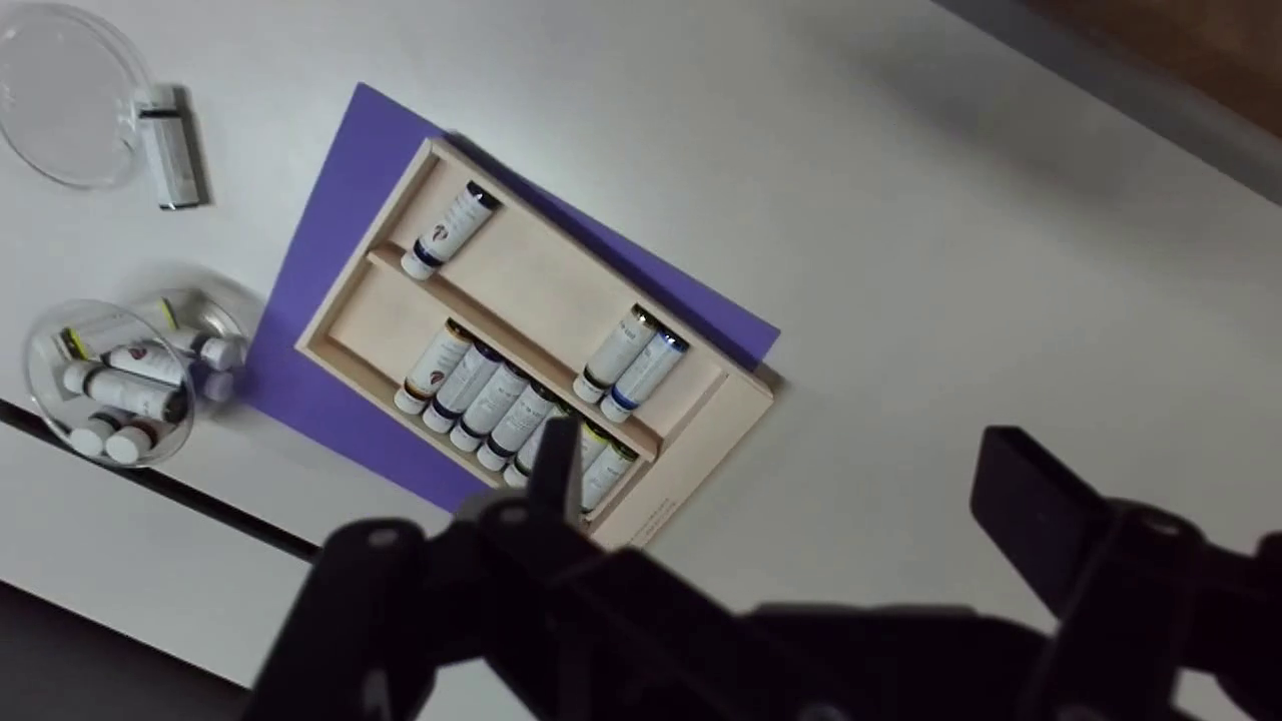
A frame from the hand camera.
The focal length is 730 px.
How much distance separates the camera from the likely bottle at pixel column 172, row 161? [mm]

496 millimetres

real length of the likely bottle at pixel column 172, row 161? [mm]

79 millimetres

